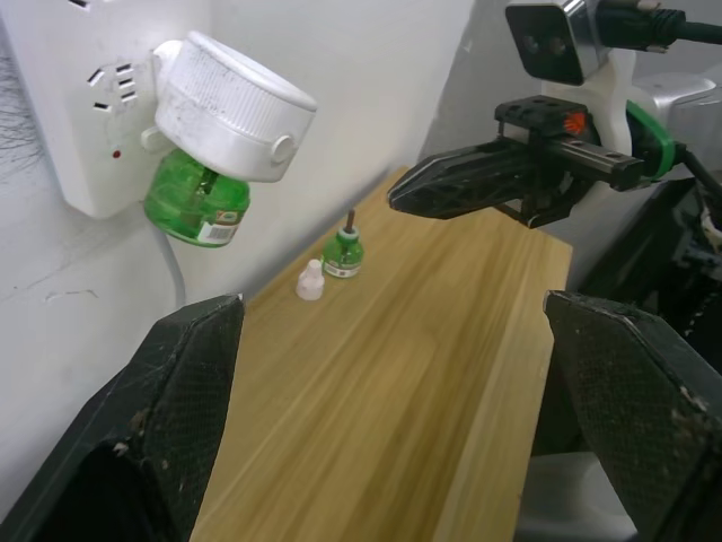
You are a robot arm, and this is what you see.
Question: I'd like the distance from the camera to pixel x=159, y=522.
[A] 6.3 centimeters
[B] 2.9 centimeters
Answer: A

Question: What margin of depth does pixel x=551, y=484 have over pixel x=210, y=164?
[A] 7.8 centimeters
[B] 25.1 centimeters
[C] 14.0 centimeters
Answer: B

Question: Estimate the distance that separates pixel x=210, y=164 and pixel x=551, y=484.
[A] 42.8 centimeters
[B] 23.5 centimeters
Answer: A

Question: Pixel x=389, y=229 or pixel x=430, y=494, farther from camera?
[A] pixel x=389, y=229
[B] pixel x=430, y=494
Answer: A

